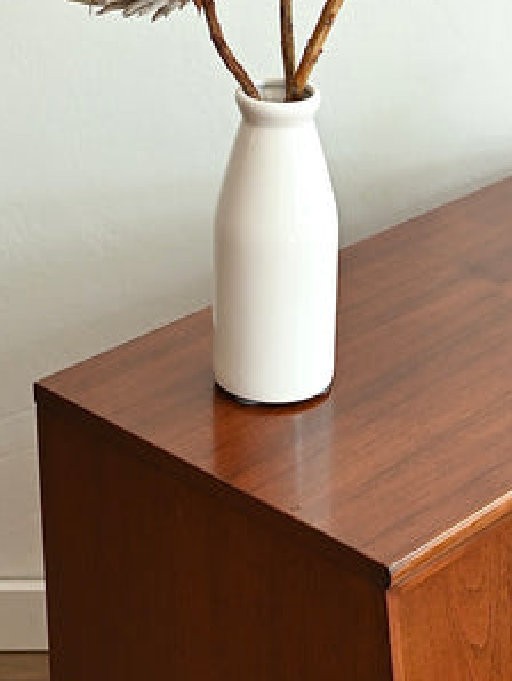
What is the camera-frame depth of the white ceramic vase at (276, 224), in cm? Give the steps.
Edges: (280, 81), (269, 406)
Real size across the view ≈ 24.7 cm
Size in pixels = √((280 - 269)² + (406 - 81)²) = 325 px
Focal length ≈ 1840 px
Distance from the camera = focal length · real size / size in pixels = 1840 · 24.7 / 325 = 139.8 cm
